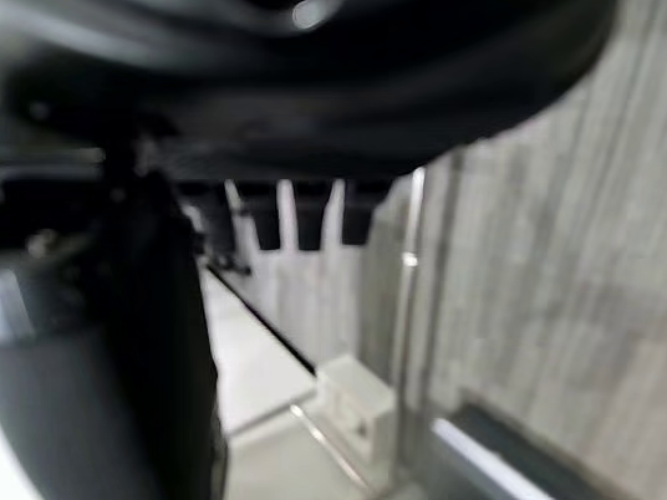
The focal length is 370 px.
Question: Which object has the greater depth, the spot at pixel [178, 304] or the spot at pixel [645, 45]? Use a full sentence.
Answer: Of the spot at pixel [178, 304] and the spot at pixel [645, 45], the more distant from the viewpoint is the spot at pixel [645, 45].

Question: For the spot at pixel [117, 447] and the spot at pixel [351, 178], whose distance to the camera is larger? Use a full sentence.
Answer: Seen from the camera, of the spot at pixel [117, 447] and the spot at pixel [351, 178] the further one is the spot at pixel [351, 178].

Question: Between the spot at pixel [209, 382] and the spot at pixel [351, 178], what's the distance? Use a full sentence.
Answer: The segment joining the spot at pixel [209, 382] and the spot at pixel [351, 178] has a length of 0.055 m.

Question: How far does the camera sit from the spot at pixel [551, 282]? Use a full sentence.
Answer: The spot at pixel [551, 282] is at a depth of 0.826 m.

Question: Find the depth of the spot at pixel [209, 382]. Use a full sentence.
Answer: Relative to the camera, the spot at pixel [209, 382] sits at a depth of 0.075 m.

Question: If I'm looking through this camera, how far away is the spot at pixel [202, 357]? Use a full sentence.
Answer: The spot at pixel [202, 357] appears at a camera distance of 0.071 m.

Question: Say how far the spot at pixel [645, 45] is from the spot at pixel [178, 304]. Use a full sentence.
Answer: In the real scene, the spot at pixel [645, 45] and the spot at pixel [178, 304] are separated by 0.859 m, point to point.

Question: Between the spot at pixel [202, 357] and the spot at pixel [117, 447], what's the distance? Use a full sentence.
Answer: From the spot at pixel [202, 357] to the spot at pixel [117, 447] it is 0.019 m.

